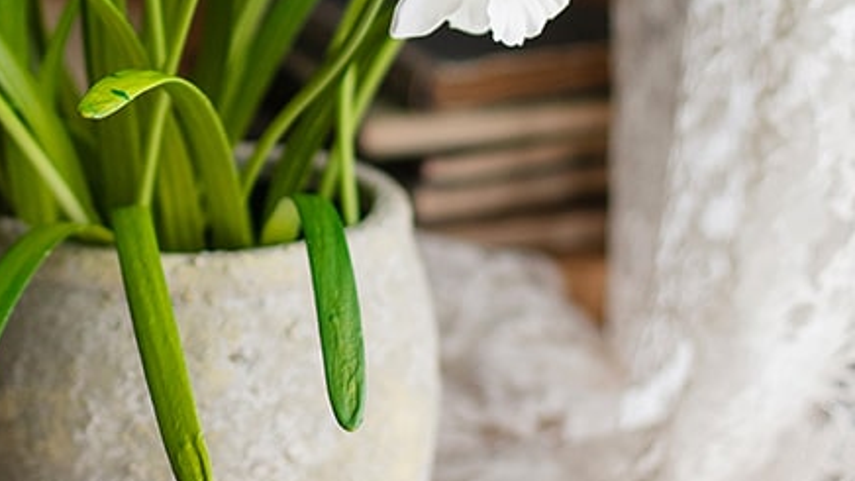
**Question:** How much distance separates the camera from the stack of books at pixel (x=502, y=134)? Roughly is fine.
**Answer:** 125 centimetres.

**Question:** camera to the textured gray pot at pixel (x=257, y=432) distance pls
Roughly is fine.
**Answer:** 90 centimetres.

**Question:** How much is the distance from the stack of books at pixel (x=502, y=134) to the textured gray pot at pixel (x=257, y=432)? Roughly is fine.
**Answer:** 38 centimetres.

